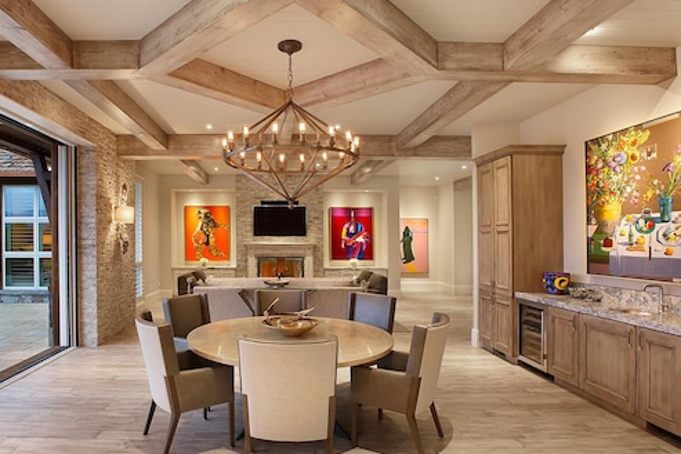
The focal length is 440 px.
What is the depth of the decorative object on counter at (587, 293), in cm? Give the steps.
Edge pixels: (568, 291), (602, 296)
True size ≈ 34.4 cm
Size in the image = √((602 - 568)² + (296 - 291)²) = 34 px
Distance = focal length · true size / size in the image = 440 · 34.4 / 34 = 445.2 cm
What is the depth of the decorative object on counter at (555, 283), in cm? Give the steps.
Edge pixels: (543, 283), (571, 283)
True size ≈ 29.7 cm
Size in the image = 571 - 543 = 28 px
Distance = focal length · true size / size in the image = 440 · 29.7 / 28 = 466.7 cm
